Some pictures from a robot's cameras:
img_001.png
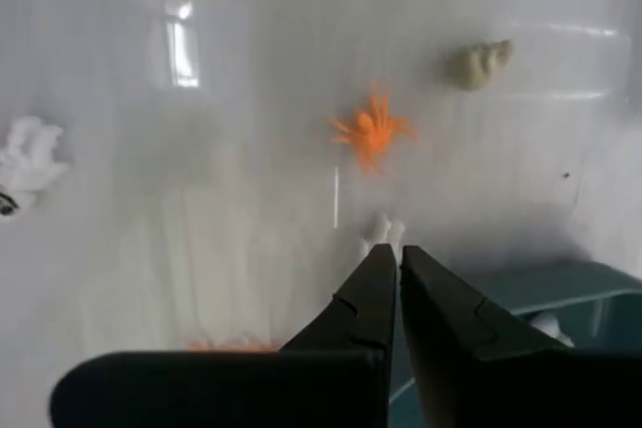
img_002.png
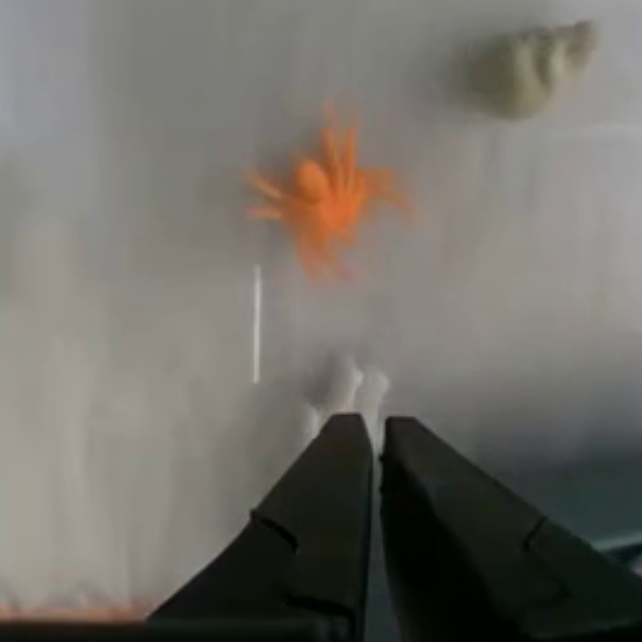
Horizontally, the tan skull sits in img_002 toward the right.
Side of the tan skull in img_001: right.
